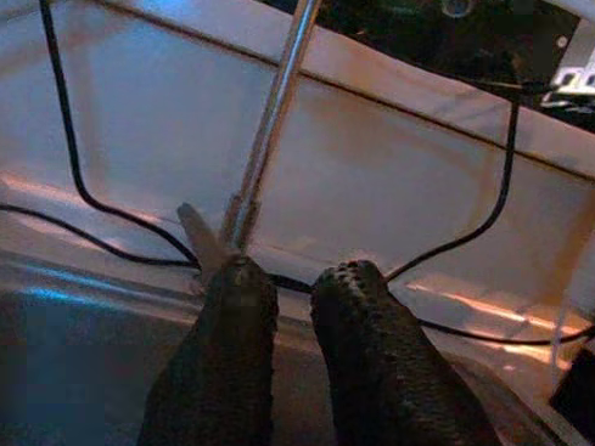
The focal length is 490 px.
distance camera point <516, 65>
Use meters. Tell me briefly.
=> Seen from the camera, point <516, 65> lies at a depth of 0.491 meters.
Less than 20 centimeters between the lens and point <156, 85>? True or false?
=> false
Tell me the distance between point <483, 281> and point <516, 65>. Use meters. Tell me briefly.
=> The real-world distance between point <483, 281> and point <516, 65> is approximately 0.215 meters.
